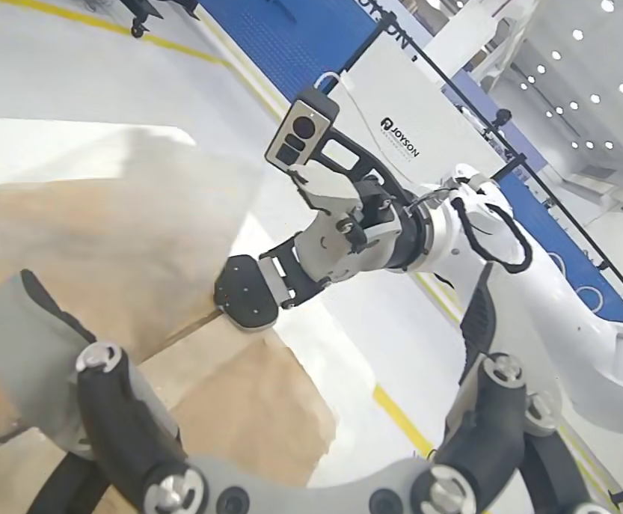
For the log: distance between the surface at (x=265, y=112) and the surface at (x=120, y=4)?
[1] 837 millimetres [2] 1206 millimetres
2
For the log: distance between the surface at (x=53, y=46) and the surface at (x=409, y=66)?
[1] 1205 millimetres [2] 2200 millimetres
2
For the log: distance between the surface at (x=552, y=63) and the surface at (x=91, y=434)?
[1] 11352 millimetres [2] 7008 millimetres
2
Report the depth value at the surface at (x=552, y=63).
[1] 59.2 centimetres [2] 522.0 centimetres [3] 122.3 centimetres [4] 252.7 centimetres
2
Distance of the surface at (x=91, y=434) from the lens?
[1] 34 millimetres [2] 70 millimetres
2
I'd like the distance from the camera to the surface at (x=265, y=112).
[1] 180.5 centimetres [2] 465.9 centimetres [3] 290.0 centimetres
3
